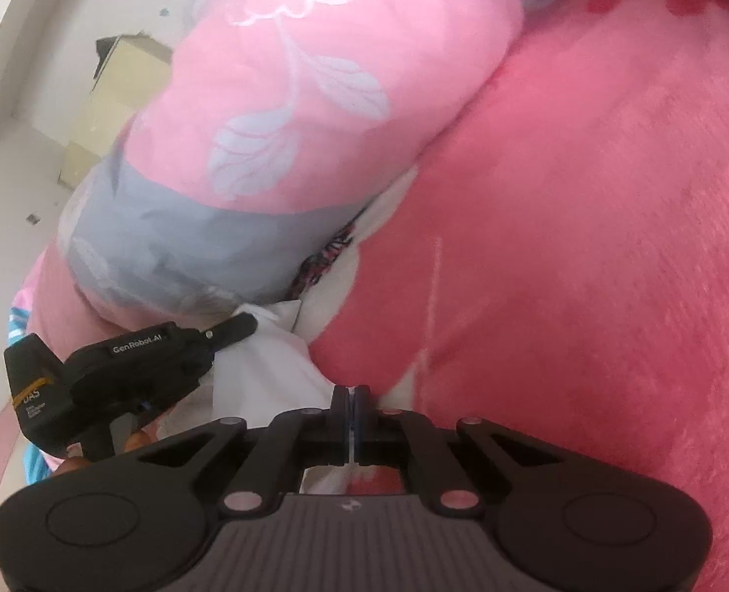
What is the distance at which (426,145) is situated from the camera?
0.242 meters

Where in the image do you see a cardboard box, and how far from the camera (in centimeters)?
(107,110), 154.9 centimeters

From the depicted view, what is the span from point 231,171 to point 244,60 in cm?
7.0

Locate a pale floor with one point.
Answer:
[3,204]

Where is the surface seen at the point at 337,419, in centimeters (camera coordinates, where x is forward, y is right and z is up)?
(9.3, -0.7, -3.2)

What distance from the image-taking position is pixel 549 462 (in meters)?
0.078

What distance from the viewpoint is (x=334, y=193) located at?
0.237 m

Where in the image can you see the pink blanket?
(578, 264)

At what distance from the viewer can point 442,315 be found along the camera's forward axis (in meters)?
0.153

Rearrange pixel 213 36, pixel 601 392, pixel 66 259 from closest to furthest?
pixel 601 392, pixel 213 36, pixel 66 259

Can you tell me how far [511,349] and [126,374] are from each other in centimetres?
19.0

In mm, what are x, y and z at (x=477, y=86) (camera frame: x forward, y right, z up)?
(214, 77, 142)

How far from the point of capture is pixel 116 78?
146.5cm

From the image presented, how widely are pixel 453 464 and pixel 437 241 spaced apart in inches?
5.32

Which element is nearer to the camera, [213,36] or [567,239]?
[567,239]

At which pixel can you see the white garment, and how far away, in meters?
(266, 373), 0.205 meters

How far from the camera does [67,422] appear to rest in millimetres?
146

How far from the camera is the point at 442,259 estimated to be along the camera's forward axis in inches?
6.89

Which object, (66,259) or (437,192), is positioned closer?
(437,192)

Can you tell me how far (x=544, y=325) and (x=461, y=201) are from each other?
98mm

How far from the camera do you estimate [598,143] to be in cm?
12.3
